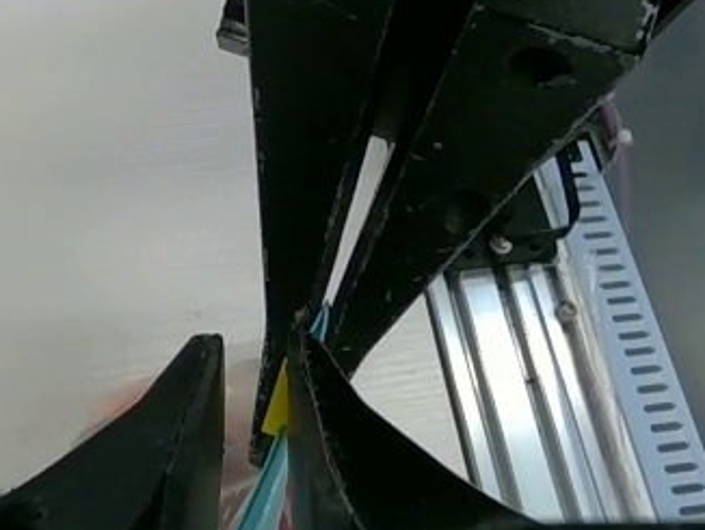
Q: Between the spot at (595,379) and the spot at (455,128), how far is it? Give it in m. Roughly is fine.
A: roughly 0.39 m
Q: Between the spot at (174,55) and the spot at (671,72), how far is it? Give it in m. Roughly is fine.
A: roughly 0.34 m
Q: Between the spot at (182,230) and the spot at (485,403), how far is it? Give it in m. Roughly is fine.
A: roughly 0.20 m
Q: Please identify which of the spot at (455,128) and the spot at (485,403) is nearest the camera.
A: the spot at (455,128)
